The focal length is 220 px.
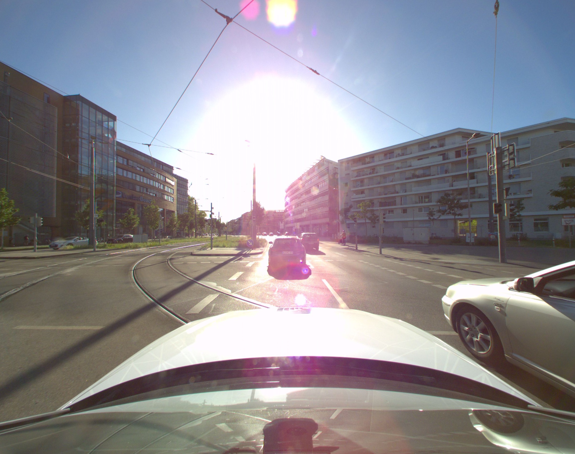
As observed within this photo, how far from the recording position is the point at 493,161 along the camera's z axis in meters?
12.3

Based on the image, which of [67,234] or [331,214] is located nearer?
[67,234]

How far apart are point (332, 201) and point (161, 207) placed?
57.7 metres

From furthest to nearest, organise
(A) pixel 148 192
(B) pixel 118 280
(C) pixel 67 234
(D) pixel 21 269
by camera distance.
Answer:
(A) pixel 148 192 > (C) pixel 67 234 > (D) pixel 21 269 > (B) pixel 118 280

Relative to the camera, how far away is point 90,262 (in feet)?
41.6

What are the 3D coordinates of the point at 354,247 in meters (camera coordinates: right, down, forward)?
(7.04, 2.44, 23.98)

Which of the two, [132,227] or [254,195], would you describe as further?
[132,227]

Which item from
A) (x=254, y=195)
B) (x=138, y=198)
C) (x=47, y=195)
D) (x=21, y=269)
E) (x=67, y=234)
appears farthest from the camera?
(x=138, y=198)

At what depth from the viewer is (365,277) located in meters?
7.26

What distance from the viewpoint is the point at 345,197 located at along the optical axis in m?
59.3

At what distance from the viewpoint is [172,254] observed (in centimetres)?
1808

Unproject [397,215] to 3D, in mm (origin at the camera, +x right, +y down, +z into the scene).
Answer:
(24521, -2285, 49783)

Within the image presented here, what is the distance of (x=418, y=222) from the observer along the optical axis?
47262 millimetres

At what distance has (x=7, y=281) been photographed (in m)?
7.28

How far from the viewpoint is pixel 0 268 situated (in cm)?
1079

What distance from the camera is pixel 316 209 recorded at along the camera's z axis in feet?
242

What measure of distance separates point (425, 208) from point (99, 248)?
181 feet

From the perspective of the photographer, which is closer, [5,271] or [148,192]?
[5,271]

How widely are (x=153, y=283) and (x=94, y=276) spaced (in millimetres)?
3348

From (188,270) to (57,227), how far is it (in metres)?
53.0

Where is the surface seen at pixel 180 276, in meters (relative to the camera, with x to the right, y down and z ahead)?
(-3.93, 1.77, 7.60)

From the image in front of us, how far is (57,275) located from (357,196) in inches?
2172

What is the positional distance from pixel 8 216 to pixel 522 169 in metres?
73.5
